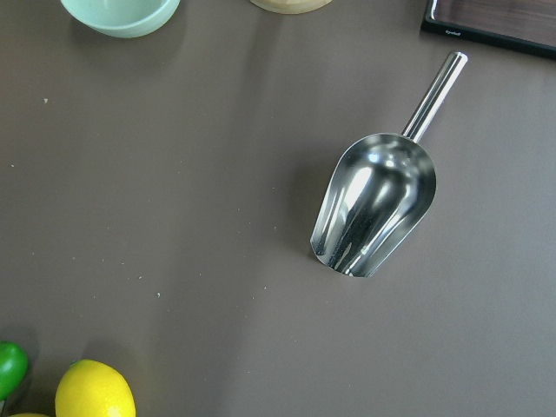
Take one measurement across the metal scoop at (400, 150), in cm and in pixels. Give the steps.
Real size ≈ 23.7 cm
Opposite edges: (340, 271), (449, 54)
Size in the image = √((449 − 340)² + (271 − 54)²) = 243 px
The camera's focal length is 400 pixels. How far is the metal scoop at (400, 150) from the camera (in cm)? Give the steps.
Distance from the camera = focal length × real size / size in the image = 400 × 23.7 / 243 = 39.0 cm
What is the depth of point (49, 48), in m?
0.464
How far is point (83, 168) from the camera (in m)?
0.447
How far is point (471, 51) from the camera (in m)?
0.441
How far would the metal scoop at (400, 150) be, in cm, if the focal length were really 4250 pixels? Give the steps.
Distance from the camera = focal length × real size / size in the image = 4250 × 23.7 / 243 = 414.5 cm
